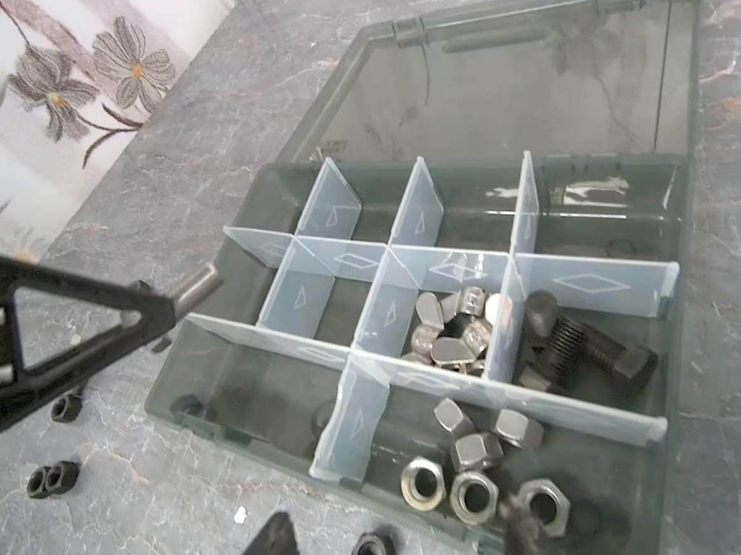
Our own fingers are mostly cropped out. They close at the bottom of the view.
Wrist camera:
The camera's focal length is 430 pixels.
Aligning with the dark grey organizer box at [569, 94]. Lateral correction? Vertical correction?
Right 13.3 cm, then up 6.6 cm

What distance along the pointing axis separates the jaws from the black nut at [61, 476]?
About 18.4 cm

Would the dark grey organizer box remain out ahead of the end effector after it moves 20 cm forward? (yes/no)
Yes

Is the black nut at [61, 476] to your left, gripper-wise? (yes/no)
Yes

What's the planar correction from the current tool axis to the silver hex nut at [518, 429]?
Right 6.2 cm, then down 6.4 cm

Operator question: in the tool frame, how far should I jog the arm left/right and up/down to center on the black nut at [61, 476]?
Left 26.4 cm, then down 18.9 cm

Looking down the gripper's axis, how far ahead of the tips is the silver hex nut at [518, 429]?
About 9.8 cm

